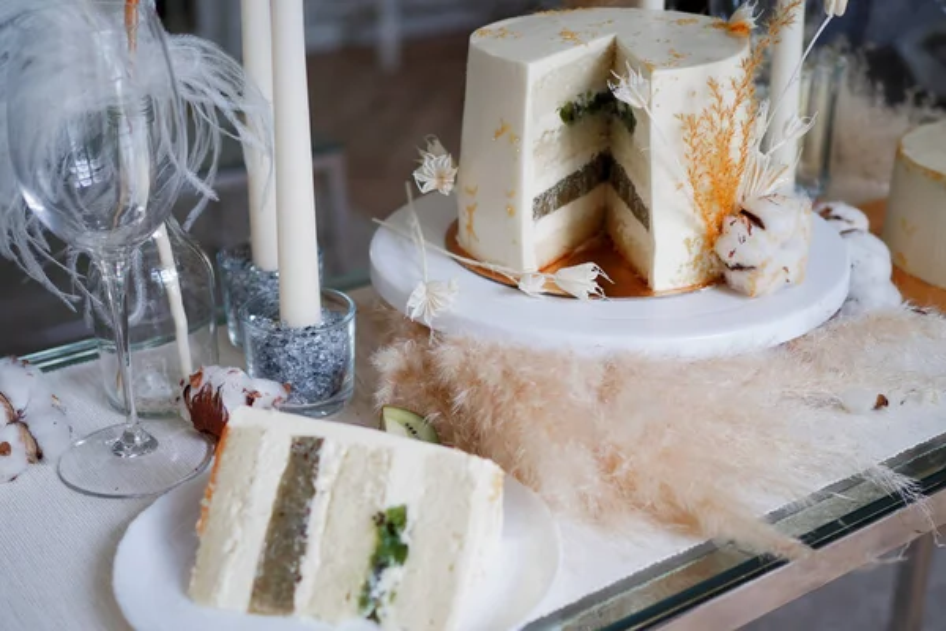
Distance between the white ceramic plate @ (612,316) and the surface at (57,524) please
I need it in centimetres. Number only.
33.7
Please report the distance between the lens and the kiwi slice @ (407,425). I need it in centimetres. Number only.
100.4
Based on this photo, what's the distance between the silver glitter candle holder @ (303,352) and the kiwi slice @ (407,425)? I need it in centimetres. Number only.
7.8
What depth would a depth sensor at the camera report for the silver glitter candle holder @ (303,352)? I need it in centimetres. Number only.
103.0
